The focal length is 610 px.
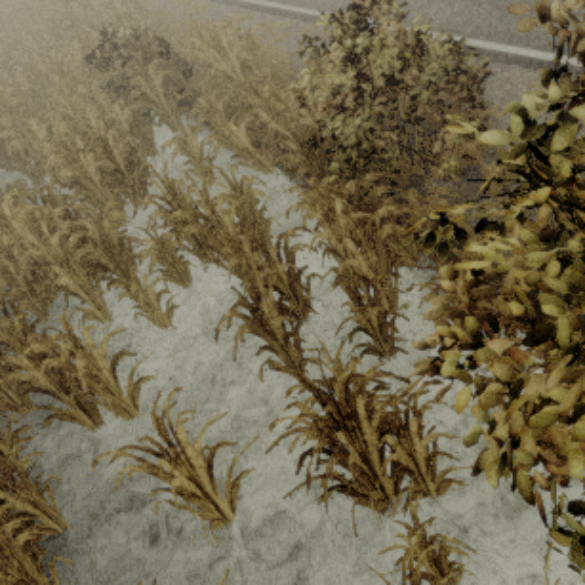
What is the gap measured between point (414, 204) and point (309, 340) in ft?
6.78

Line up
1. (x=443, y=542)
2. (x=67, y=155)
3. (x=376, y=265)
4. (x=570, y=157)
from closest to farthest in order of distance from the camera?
(x=570, y=157), (x=443, y=542), (x=376, y=265), (x=67, y=155)

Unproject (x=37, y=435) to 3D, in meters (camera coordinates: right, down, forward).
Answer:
(-3.00, 1.60, 8.19)

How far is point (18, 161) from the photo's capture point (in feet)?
43.4

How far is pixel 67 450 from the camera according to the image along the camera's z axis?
25.7 ft

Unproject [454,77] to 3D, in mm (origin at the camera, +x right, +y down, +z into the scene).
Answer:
(2104, -2798, 7358)

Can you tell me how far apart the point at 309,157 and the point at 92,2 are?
14.0 meters

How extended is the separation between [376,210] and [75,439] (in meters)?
4.42

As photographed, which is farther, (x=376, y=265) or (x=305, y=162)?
(x=305, y=162)

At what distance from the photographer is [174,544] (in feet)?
21.1

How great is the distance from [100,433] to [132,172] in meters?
4.78

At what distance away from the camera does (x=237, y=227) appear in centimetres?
721

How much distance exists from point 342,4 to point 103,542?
1183 centimetres

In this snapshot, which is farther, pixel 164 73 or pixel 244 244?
pixel 164 73

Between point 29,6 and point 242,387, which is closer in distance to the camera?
point 242,387

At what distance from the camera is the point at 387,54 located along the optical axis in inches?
258

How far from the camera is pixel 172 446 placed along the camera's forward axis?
213 inches

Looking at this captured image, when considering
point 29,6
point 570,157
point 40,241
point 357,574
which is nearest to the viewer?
point 570,157

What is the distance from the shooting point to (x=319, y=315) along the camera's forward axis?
773 centimetres

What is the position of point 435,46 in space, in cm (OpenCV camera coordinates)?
(174, -300, 687)

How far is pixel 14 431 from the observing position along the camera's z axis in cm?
762

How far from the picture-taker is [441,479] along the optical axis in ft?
17.1

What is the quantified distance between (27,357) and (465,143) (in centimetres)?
567
